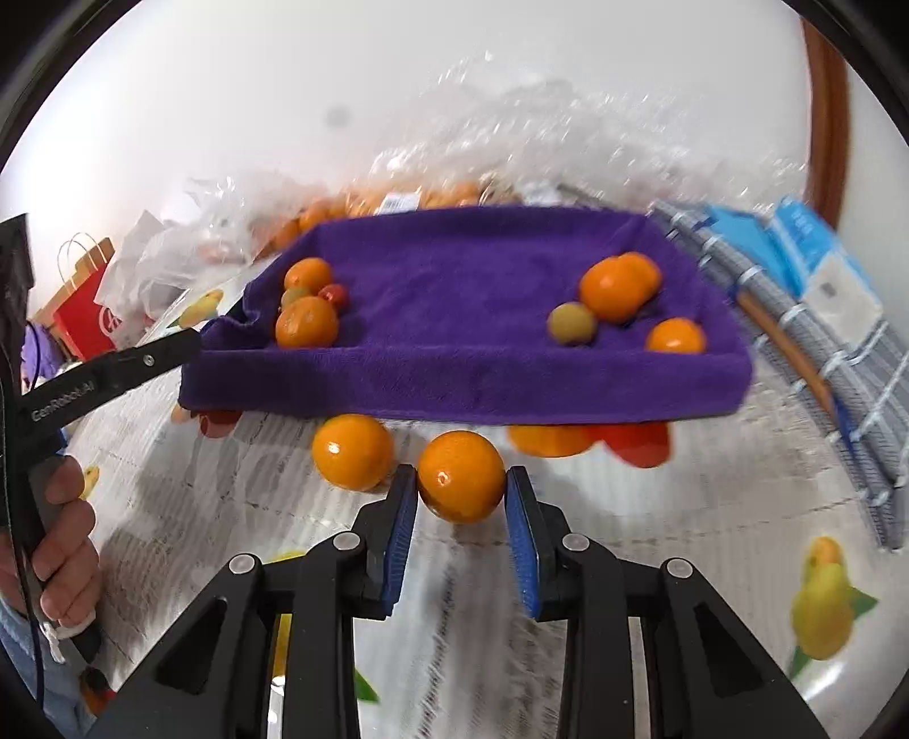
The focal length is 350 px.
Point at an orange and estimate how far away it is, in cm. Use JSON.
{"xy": [462, 476], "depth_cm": 10.8}
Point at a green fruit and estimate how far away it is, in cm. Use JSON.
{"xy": [571, 323], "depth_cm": 18.2}
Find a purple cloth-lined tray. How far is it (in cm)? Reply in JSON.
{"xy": [472, 376], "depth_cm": 15.0}
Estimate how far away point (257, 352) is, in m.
0.167
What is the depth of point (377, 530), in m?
0.083
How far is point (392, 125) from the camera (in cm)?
36.5
